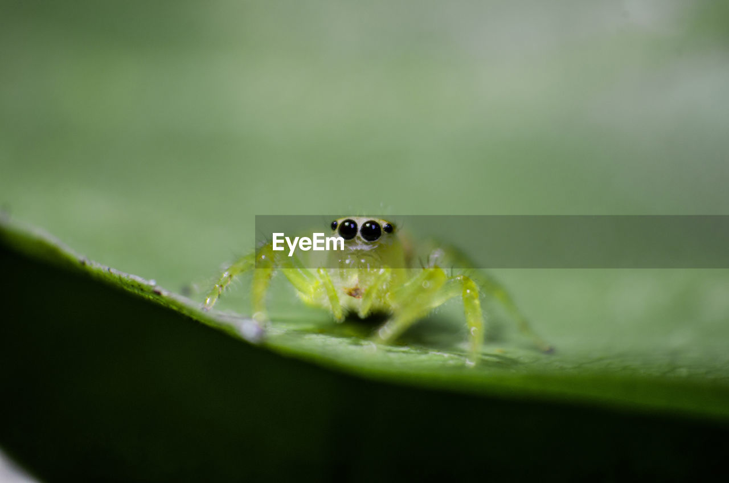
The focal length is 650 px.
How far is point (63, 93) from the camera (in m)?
0.025
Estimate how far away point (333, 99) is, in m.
0.027
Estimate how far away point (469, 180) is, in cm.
2.6
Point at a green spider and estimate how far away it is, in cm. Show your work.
Position in the image: (375, 283)
Edge pixels: (229, 265), (551, 347)
Apparent size = √((551 − 229)² + (347 − 265)²) = 332 px
True size ≈ 1.0 cm
Distance from the camera = focal length × true size ÷ apparent size = 650 × 1.0 ÷ 332 = 2.0 cm
